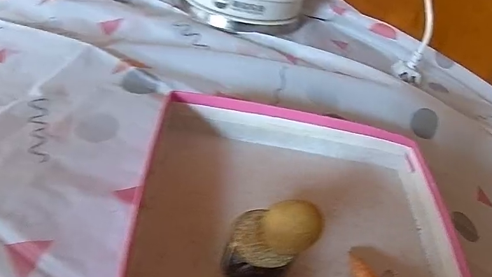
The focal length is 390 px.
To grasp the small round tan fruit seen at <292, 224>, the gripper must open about 28 mm.
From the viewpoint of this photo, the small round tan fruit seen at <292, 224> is 167 mm away.
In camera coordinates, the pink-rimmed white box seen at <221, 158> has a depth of 255 mm.
